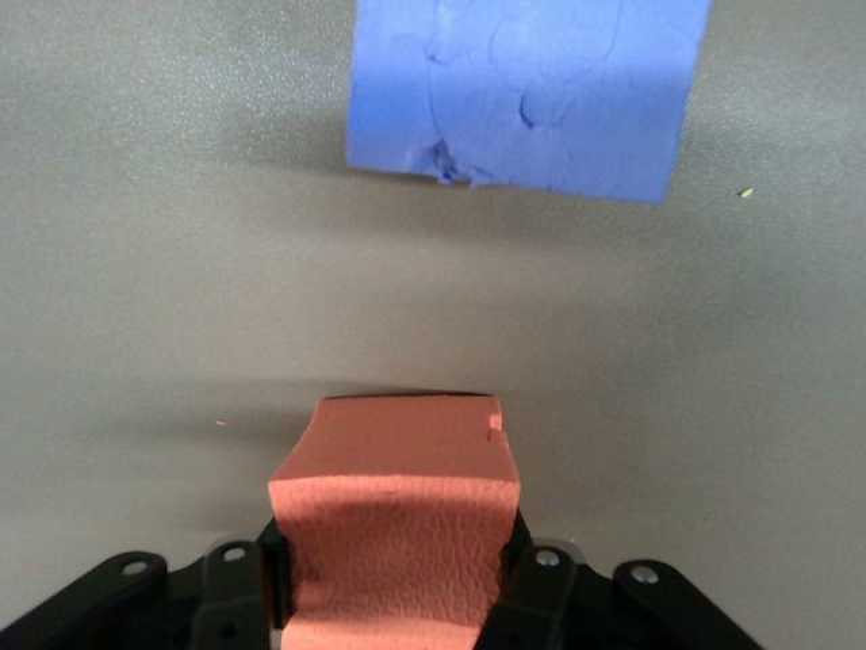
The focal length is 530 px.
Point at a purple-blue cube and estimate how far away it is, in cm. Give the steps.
Position in the image: (528, 88)
Edge pixels: (349, 70), (686, 102)
Span in the image = sqrt((686 - 349)**2 + (102 - 70)**2) = 339 px
True span ~ 6.1 cm
Distance = focal length * true span / span in the image = 530 * 6.1 / 339 = 9.5 cm
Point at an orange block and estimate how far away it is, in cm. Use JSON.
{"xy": [397, 528], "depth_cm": 12.0}
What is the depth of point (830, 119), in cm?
15.3
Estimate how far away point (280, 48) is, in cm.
14.0
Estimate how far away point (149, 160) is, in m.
0.148
